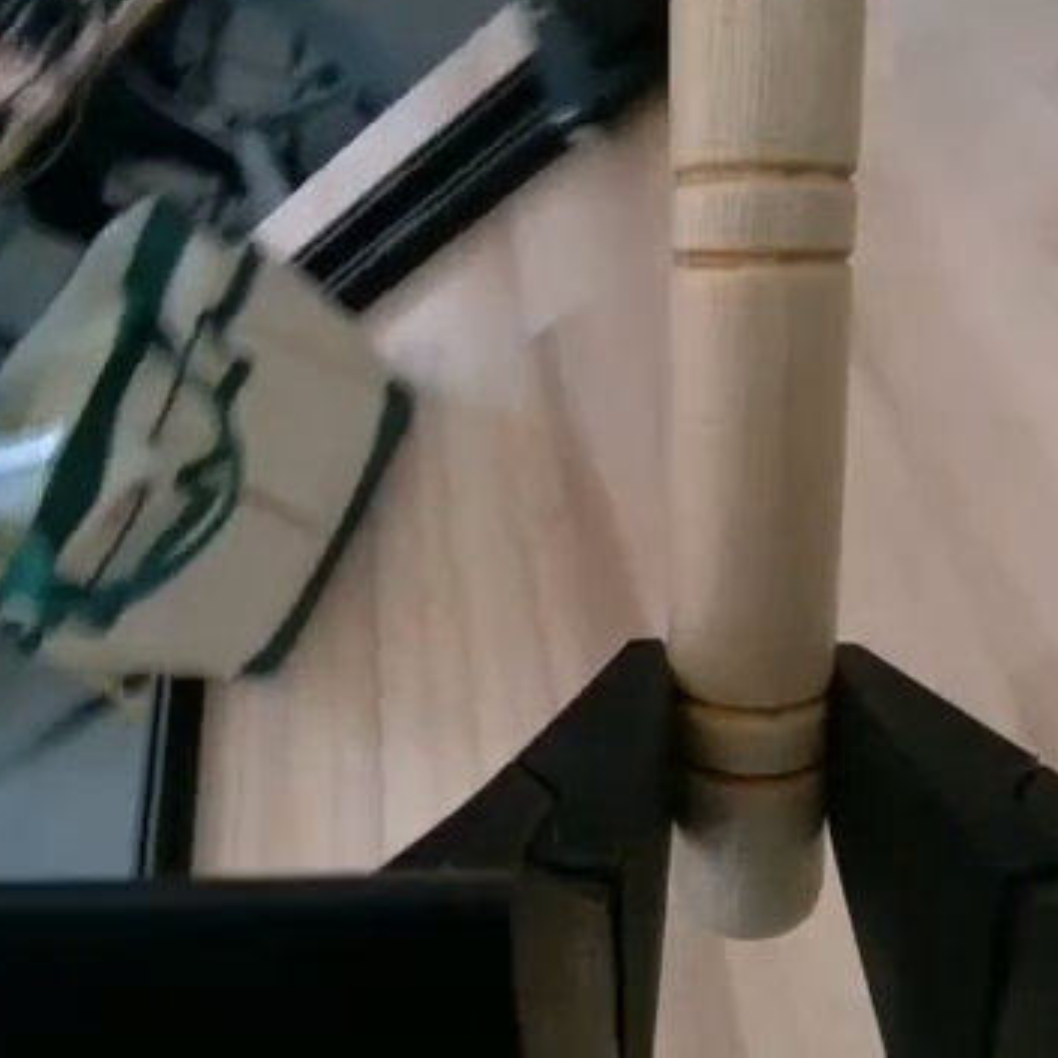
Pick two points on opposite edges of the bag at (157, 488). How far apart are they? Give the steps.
Real span: about 21.0 cm
Opposite edges: (66, 666), (273, 263)
Apparent span = sqrt((273 - 66)^2 + (666 - 263)^2) = 453 px
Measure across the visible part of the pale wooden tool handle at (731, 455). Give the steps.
Real span: about 1.7 cm
Opposite edges: (671, 454), (842, 459)
Apparent span = sqrt((842 - 671)^2 + (459 - 454)^2) = 171 px
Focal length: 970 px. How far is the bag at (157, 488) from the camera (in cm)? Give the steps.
Distance from the camera = focal length * real span / apparent span = 970 * 21.0 / 453 = 45.0 cm
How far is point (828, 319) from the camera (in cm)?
9.0
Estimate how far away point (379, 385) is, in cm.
49.8
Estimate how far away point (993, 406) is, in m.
0.323
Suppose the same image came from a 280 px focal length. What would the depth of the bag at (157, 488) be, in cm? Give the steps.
Distance from the camera = focal length * real span / apparent span = 280 * 21.0 / 453 = 13.0 cm
